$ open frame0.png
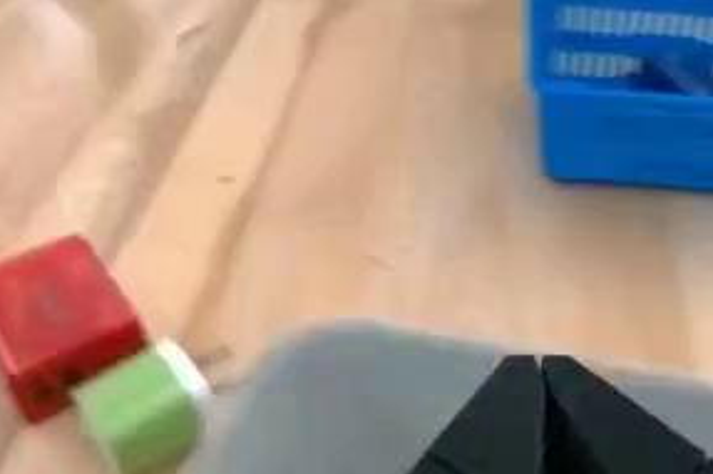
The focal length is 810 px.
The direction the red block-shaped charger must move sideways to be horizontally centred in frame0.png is right.
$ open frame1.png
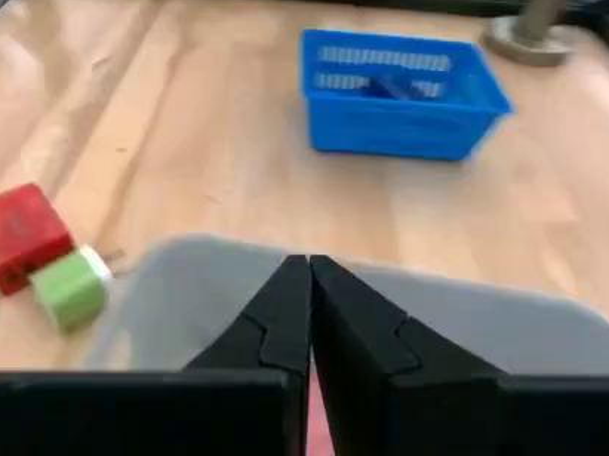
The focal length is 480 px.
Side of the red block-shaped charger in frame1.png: left.
